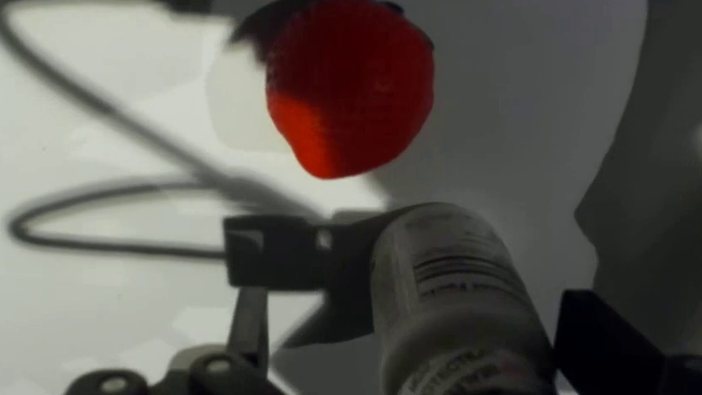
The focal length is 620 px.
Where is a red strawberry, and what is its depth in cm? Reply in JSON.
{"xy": [348, 85], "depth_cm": 14.3}
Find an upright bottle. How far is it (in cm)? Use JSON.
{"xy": [458, 285], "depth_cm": 17.2}
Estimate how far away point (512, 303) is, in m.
0.16
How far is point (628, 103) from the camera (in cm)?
18.9
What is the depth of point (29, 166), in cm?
21.0
